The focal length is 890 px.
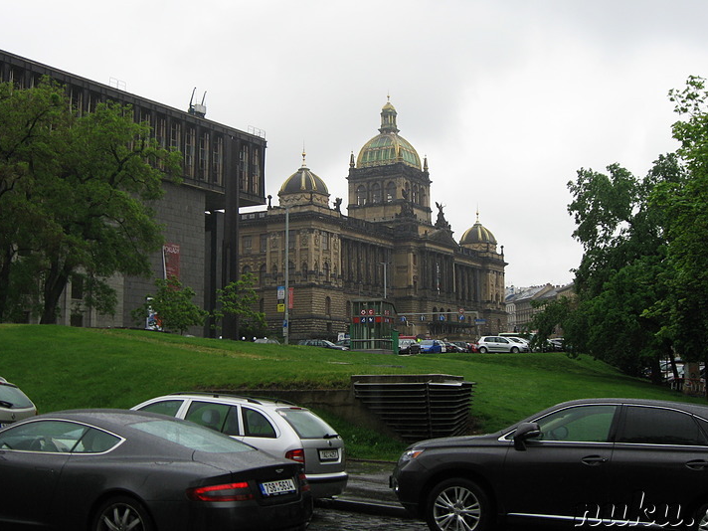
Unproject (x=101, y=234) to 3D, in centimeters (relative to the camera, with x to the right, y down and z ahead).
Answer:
(-1258, -156, 4442)

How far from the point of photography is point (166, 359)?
2823cm

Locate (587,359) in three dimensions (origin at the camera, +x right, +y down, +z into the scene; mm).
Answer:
(18457, 7438, 70417)

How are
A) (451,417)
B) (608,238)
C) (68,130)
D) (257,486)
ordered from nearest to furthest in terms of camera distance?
(257,486) → (451,417) → (68,130) → (608,238)

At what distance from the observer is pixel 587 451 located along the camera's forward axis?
10192 millimetres

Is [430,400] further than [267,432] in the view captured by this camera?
Yes

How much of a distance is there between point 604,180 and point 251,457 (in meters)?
47.8

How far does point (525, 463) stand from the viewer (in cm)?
1033

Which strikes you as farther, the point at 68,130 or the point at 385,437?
the point at 68,130

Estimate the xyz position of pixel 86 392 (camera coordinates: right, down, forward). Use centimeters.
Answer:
(-731, 346, 2427)

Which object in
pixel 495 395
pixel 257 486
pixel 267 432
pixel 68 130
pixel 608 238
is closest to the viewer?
pixel 257 486

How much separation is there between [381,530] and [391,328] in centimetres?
4176

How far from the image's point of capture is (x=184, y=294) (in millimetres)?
52293

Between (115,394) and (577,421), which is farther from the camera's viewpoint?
(115,394)

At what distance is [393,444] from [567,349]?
37.3 m

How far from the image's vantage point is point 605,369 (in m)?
64.4

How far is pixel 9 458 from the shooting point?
9.31m

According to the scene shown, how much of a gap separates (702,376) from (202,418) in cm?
5329

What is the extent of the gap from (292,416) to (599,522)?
477cm

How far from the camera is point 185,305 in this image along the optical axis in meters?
51.8

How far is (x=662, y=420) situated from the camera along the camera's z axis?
401 inches

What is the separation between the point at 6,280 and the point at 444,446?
37.4m

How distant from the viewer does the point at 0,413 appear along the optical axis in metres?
16.1
